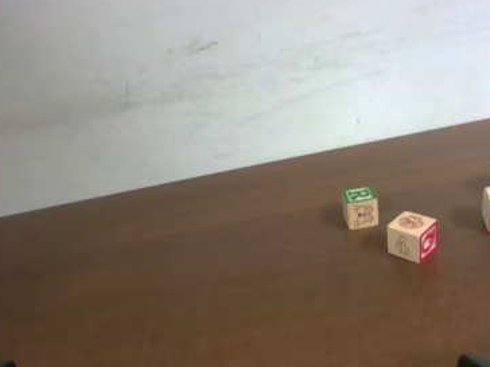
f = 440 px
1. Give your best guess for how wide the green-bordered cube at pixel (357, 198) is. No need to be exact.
approximately 34 millimetres
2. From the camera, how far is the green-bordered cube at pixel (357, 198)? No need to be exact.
approximately 426 millimetres
